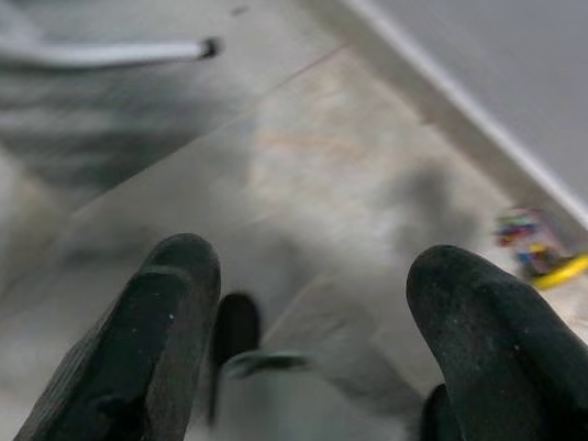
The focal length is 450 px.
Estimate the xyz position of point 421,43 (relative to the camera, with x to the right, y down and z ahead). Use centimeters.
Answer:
(17.6, -24.5, 62.2)

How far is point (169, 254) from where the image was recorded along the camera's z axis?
0.276 feet

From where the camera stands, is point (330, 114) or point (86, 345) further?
point (330, 114)

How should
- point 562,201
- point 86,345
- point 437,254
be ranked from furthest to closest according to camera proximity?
1. point 562,201
2. point 437,254
3. point 86,345

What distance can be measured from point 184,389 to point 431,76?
0.656 m

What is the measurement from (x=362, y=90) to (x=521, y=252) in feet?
1.169

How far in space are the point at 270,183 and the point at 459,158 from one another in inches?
11.97

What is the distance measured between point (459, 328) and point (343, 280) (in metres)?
0.595

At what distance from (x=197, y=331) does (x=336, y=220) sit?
609mm

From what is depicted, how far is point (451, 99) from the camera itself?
0.650 metres

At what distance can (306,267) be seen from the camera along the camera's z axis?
0.664 m

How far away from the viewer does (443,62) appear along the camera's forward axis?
61.9cm

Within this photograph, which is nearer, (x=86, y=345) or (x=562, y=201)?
(x=86, y=345)

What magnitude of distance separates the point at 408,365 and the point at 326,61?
487 millimetres

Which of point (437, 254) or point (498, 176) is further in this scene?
point (498, 176)

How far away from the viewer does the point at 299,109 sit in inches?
27.56

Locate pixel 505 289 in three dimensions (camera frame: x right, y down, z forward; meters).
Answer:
(0.034, 0.011, 0.074)

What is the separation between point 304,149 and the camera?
0.691m

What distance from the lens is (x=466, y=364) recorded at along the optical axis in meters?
0.078

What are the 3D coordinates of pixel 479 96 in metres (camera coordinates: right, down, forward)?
(0.255, -0.171, 0.619)

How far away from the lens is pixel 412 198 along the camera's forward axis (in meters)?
0.701

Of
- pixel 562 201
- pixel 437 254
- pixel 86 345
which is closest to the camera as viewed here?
pixel 86 345

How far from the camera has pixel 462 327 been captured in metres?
0.079
